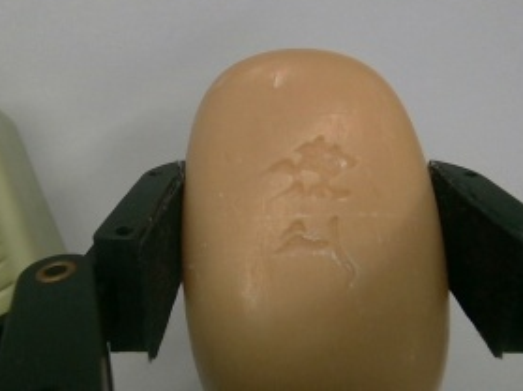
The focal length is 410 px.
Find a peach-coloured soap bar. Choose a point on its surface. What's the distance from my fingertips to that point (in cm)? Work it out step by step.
Where the fingertips would meet: pixel (299, 193), depth ≈ 11.4 cm
Peach-coloured soap bar: pixel (315, 274), depth ≈ 7.3 cm
Ahead = object depth - fingertip depth = 7.3 - 11.4 = -4.1 cm
Right of the fingertips ≈ 0.0 cm
Down from the fingertips ≈ 1.2 cm
Distance = √(ahead² + right² + down²) = √((-4.1)² + 0.0² + 1.2²) = 4.3 cm
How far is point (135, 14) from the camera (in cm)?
21.6
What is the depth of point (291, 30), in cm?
21.6
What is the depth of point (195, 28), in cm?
21.4
